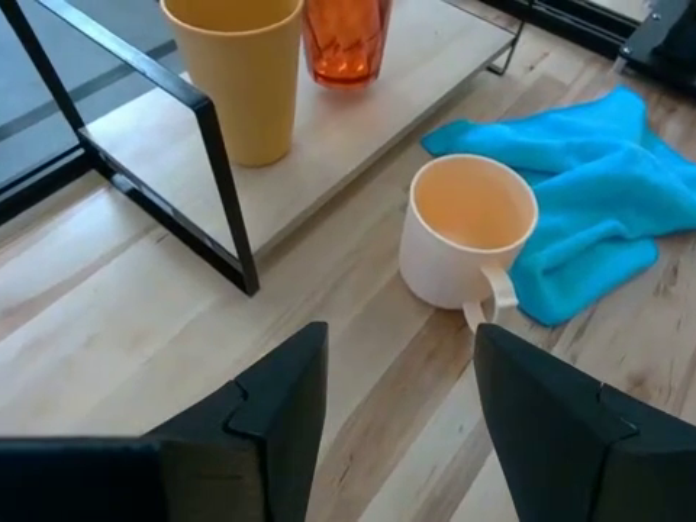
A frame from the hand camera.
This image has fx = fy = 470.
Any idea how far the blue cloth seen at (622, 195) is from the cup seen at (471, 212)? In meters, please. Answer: 0.154
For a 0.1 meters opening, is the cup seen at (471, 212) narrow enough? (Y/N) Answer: Y
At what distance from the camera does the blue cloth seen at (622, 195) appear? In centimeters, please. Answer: 41.3
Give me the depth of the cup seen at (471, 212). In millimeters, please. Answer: 366
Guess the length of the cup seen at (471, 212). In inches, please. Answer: 4.4
